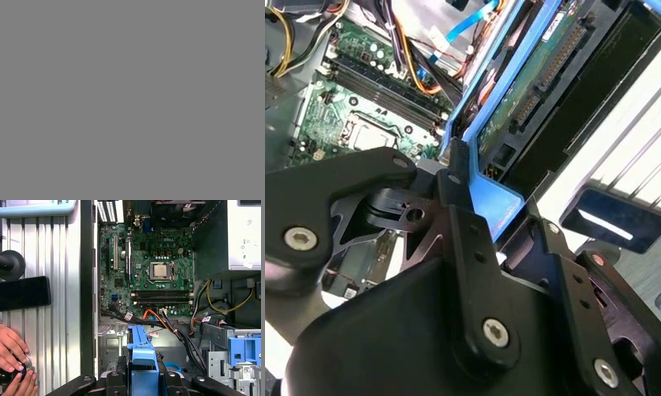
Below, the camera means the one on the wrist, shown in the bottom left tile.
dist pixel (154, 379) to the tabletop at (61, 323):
373mm
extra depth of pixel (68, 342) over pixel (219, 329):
142mm
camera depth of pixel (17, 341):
418mm
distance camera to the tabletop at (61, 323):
437mm
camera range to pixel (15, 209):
409mm
